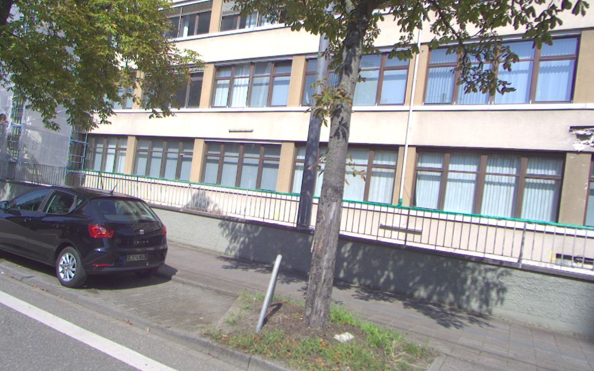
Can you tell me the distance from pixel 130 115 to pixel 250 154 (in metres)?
9.62

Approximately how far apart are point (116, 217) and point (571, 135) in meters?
15.3

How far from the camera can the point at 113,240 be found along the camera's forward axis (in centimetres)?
590

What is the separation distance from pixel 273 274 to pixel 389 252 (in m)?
2.48

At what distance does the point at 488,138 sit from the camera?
1608cm

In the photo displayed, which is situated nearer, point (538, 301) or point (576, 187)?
point (538, 301)

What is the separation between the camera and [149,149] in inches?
990

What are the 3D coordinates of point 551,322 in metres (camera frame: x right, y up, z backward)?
(4.25, -2.22, -6.98)

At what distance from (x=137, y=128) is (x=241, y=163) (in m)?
8.47

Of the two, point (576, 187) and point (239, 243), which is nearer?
point (239, 243)

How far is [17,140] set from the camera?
87.0 ft

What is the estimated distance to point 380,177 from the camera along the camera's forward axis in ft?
60.6

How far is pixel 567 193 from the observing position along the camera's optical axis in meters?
14.8

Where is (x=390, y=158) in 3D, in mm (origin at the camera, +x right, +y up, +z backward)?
(4115, 1130, -18319)

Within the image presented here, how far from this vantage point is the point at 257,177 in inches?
835

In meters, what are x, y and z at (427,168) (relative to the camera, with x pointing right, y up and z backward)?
(5.38, 0.66, -17.20)

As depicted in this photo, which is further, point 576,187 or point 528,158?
point 528,158

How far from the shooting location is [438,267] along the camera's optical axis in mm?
7852

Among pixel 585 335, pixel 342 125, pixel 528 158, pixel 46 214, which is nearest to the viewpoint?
pixel 342 125

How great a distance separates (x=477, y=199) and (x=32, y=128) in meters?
24.9

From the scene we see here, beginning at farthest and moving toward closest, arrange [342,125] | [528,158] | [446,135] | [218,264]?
[446,135] → [528,158] → [218,264] → [342,125]

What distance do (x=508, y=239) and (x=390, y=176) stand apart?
517 centimetres

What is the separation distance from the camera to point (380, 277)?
8334 millimetres
